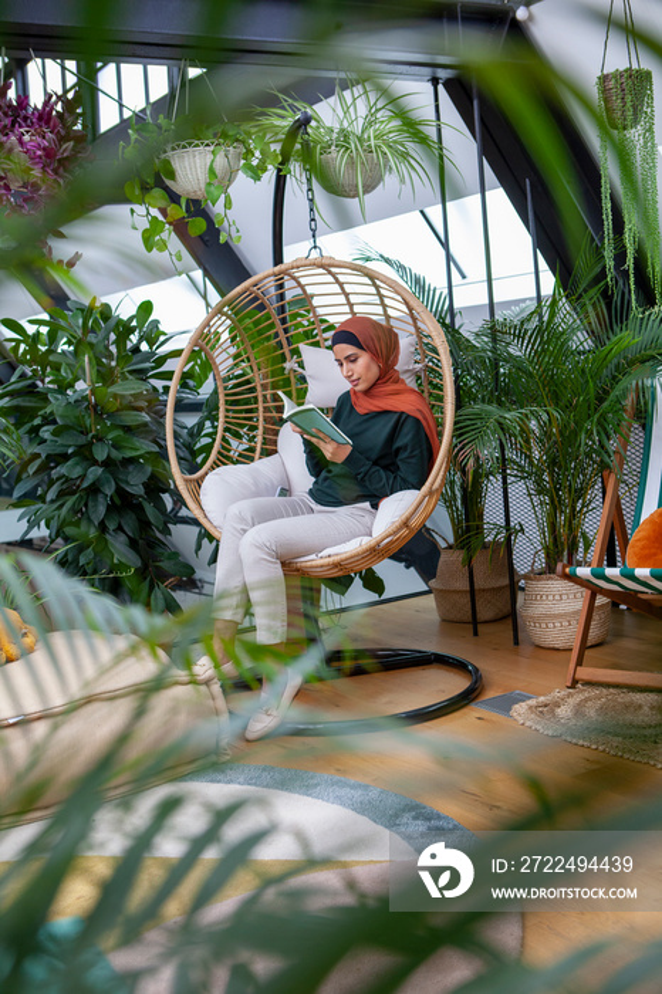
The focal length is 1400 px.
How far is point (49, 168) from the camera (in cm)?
193.7
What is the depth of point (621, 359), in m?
5.213
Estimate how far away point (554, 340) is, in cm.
520.3
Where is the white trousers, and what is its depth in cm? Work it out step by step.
Location: (274, 545)
Edge pixels: (215, 614), (368, 504)
Size in the image = √((368 − 215)² + (614 − 504)²) = 188 px
Actual size ≈ 62.5 cm
Depth = focal length × actual size ÷ size in the image = 1400 × 62.5 ÷ 188 = 465.4 cm
